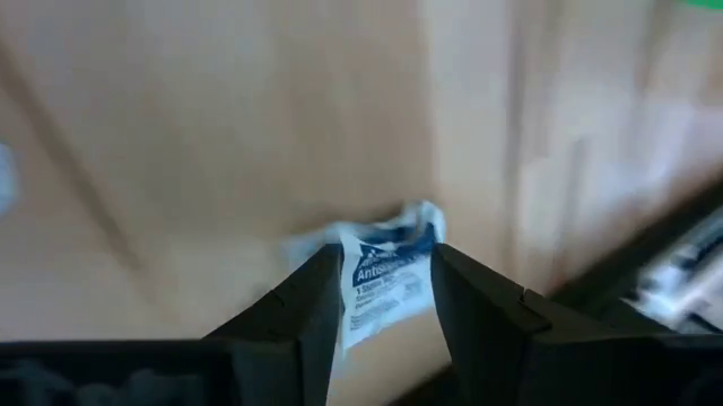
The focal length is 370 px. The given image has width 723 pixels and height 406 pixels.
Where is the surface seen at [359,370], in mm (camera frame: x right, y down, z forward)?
(0, 72, 155)

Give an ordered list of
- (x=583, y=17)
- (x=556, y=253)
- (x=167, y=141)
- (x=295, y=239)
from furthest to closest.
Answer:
(x=556, y=253)
(x=583, y=17)
(x=295, y=239)
(x=167, y=141)

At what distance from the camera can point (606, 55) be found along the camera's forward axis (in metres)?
0.149

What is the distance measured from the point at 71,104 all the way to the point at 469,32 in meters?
0.105

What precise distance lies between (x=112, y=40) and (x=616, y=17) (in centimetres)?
17.1

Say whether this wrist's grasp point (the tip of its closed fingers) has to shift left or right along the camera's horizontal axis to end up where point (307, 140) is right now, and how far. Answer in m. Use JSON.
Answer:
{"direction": "left", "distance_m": 0.025}

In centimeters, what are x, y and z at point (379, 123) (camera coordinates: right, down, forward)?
(0.6, -2.3, 11.1)

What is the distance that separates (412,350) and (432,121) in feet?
0.347

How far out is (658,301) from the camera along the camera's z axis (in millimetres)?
226

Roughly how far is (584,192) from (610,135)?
0.097ft

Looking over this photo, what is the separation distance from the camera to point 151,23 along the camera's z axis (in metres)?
0.075

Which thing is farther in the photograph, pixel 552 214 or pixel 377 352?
pixel 552 214

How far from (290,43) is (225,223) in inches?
1.97

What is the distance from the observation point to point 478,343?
0.076m

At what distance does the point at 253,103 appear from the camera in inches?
3.58

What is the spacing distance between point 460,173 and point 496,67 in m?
0.038

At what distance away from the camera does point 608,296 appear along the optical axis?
19.2 centimetres

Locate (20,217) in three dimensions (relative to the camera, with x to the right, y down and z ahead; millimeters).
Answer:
(-72, 4, 77)

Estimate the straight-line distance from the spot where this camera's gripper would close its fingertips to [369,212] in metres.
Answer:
0.021

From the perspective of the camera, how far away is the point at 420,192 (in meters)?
0.130

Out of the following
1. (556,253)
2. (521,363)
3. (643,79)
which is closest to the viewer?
(521,363)

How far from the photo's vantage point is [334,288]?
0.087m

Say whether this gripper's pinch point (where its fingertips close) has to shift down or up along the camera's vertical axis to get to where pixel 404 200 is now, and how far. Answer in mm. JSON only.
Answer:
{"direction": "up", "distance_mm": 18}

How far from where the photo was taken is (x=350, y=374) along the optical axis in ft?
0.502

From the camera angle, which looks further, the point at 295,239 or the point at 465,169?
the point at 465,169

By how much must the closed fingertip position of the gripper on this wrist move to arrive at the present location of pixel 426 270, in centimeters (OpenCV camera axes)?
(1.4, 0.8, 2.9)

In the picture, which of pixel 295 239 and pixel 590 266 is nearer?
pixel 295 239
